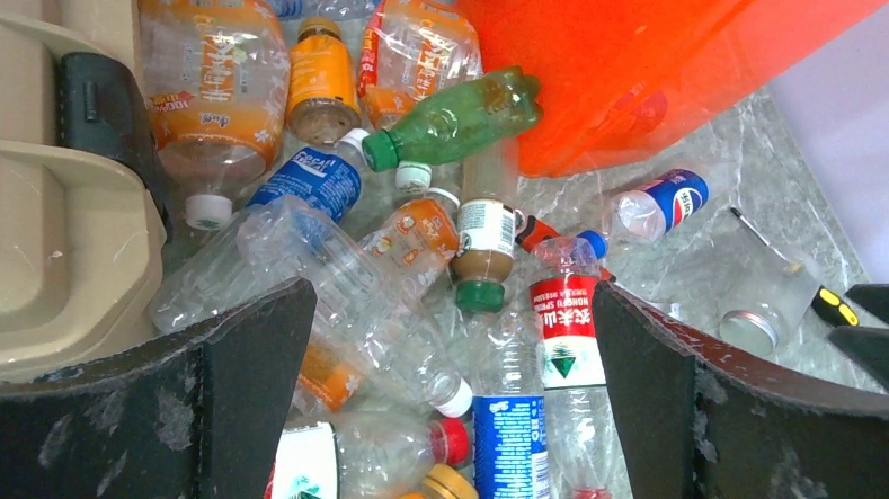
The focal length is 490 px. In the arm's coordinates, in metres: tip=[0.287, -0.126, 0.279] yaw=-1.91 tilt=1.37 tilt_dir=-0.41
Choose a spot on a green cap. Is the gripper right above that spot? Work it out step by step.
Green cap: at (480, 295)
Where the gripper would land: (342, 394)
Error right in the picture: about 0.099 m
Error up in the picture: about 0.083 m
Picture right, in the arm's axes = (cos(yaw), sin(yaw)) = (cos(-1.91), sin(-1.91)) = (-0.333, -0.943)
Picture up, in the arm's axes = (-sin(yaw), cos(yaw)) = (0.943, -0.333)
Move = error right * picture right + error up * picture up = 0.099 * (-0.333, -0.943) + 0.083 * (0.943, -0.333) = (0.045, -0.121) m
New position = tip + move = (0.287, -0.126) + (0.045, -0.121) = (0.332, -0.247) m
Length of the move = sqrt(0.045^2 + (-0.121)^2) = 0.129 m
Lined up (within 0.02 m)? 0.129 >= 0.02, so no
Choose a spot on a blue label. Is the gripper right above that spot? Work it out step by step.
Blue label: at (506, 415)
Where the gripper would land: (342, 394)
Error right in the picture: about 0.117 m
Error up in the picture: about -0.010 m
Picture right, in the arm's axes = (cos(yaw), sin(yaw)) = (cos(-1.91), sin(-1.91)) = (-0.333, -0.943)
Picture up, in the arm's axes = (-sin(yaw), cos(yaw)) = (0.943, -0.333)
Move = error right * picture right + error up * picture up = 0.117 * (-0.333, -0.943) + (-0.010) * (0.943, -0.333) = (-0.048, -0.107) m
New position = tip + move = (0.287, -0.126) + (-0.048, -0.107) = (0.239, -0.233) m
Length of the move = sqrt((-0.048)^2 + (-0.107)^2) = 0.117 m
Lined up (within 0.02 m)? 0.117 >= 0.02, so no
